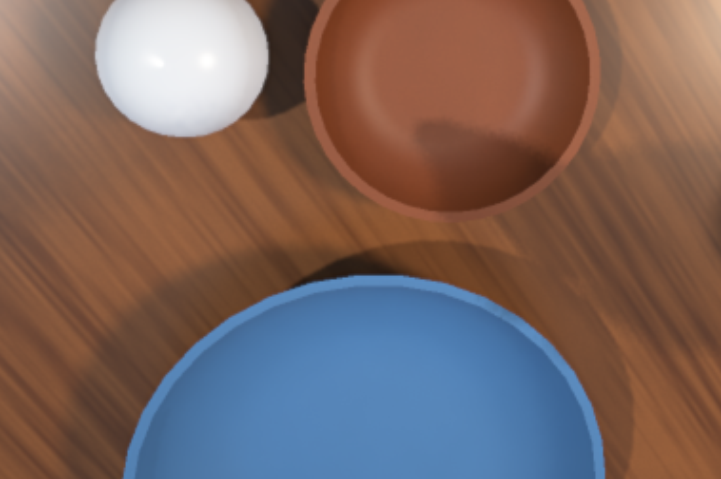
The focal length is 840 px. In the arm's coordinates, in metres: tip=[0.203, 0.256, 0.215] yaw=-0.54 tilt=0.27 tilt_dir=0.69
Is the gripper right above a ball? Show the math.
Ball: pixel (181, 54)
Spot straight below the gripper: (351, 130)
Gap right in the picture ≈ -0.040 m
Gap up in the picture ≈ 0.025 m
Picture right, in the arm's axes = (cos(yaw), sin(yaw)) = (cos(-0.54), sin(-0.54)) = (0.858, -0.514)
Picture up, in the arm's axes = (-sin(yaw), cos(yaw)) = (0.514, 0.858)
Move = gap right × picture right + gap up × picture up = -0.040 × (0.858, -0.514) + 0.025 × (0.514, 0.858) = (-0.021, 0.042) m
New position = tip + move = (0.203, 0.256) + (-0.021, 0.042) = (0.182, 0.298) m
Length of the move = √((-0.021)² + 0.042²) = 0.047 m
Lined up (within 0.02 m)? 0.047 ≥ 0.02, so no
